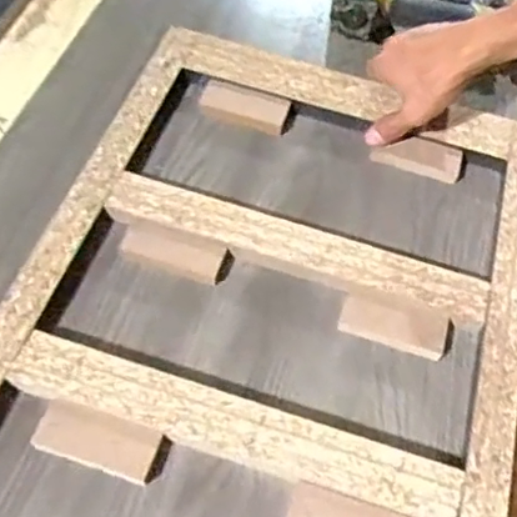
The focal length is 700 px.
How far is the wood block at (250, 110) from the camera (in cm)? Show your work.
Edge pixels: (200, 93), (288, 119)
Actual size: about 8.4 cm
Size in pixels = sqrt((288 - 200)^2 + (119 - 93)^2) = 92 px
Distance from the camera = focal length * actual size / size in pixels = 700 * 8.4 / 92 = 63.9 cm
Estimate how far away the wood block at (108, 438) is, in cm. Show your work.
Edge pixels: (38, 421), (162, 464)
Actual size: about 8.8 cm
Size in pixels = sqrt((162 - 38)^2 + (464 - 421)^2) = 131 px
Distance from the camera = focal length * actual size / size in pixels = 700 * 8.8 / 131 = 47.0 cm
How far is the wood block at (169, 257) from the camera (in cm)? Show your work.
Edge pixels: (123, 234), (227, 269)
Actual size: about 8.6 cm
Size in pixels = sqrt((227 - 123)^2 + (269 - 234)^2) = 110 px
Distance from the camera = focal length * actual size / size in pixels = 700 * 8.6 / 110 = 54.7 cm
